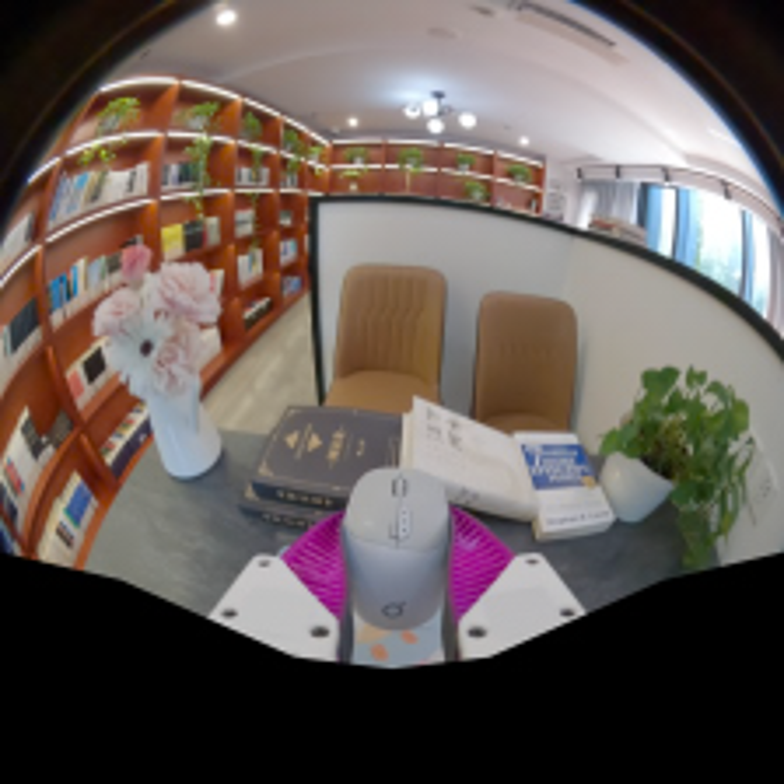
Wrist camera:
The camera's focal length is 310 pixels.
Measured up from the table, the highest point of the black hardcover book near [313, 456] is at 7.4 centimetres.
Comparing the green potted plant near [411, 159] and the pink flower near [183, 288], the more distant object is the green potted plant.
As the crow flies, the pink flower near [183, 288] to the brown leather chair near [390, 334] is 97.9 centimetres.
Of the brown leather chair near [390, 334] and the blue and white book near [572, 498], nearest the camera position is the blue and white book.
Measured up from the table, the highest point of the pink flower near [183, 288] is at 33.0 centimetres.
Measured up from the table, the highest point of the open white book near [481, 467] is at 11.2 centimetres.
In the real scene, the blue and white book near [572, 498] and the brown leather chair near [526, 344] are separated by 65.1 centimetres, point to point.
